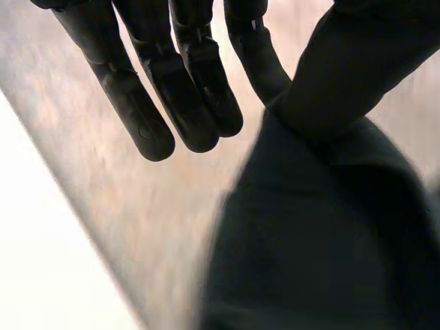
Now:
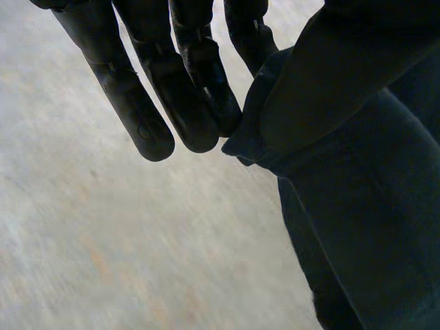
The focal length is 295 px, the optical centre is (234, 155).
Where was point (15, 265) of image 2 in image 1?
[108, 184]
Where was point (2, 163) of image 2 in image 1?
[83, 97]
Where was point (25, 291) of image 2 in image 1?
[121, 206]
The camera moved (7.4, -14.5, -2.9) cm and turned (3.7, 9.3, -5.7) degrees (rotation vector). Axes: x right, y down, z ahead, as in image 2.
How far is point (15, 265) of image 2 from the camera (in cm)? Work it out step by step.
Same point in image 1: (108, 184)
Lens distortion: small
With the camera's turn undone = (108, 184) rotated by (-3.7, -9.3, 5.7) degrees = (42, 190)
Parallax in y = 190 - 265 = -75 px
Pixels from centre = 190 - 155 = 35 px
Depth = (focal length * move down - pixels from centre * move ahead) / parallax = (295 * (-14.5) - 35 * (-2.9)) / (-75) = (-4277.5 - (-101.5)) / (-75) = -4176 / (-75) = 55.7 cm
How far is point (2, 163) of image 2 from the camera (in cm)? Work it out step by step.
Same point in image 1: (83, 97)
Lens distortion: small
With the camera's turn undone = (83, 97) rotated by (-3.7, -9.3, 5.7) degrees = (26, 93)
Parallax in y = 93 - 163 = -70 px
Pixels from centre = 93 - 155 = -62 px
Depth = (focal length * move down - pixels from centre * move ahead) / parallax = (295 * (-14.5) - (-62) * (-2.9)) / (-70) = (-4277.5 - 179.8) / (-70) = -4457.3 / (-70) = 63.7 cm
